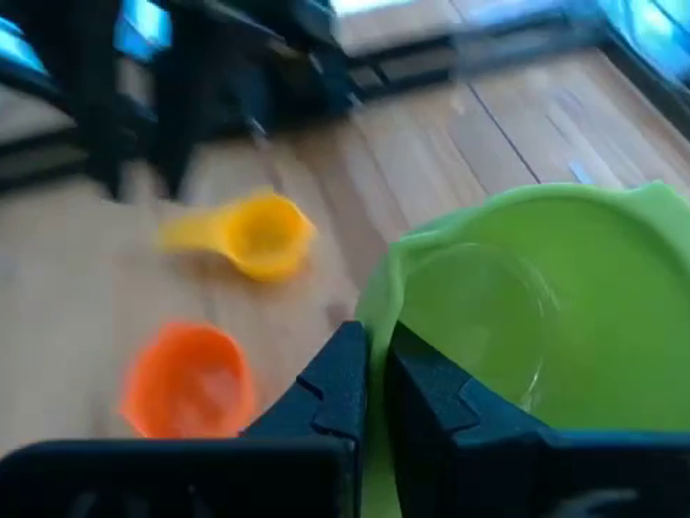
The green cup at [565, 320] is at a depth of 5.4 in.
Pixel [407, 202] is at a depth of 17.9 in.
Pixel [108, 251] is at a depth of 17.1 in.
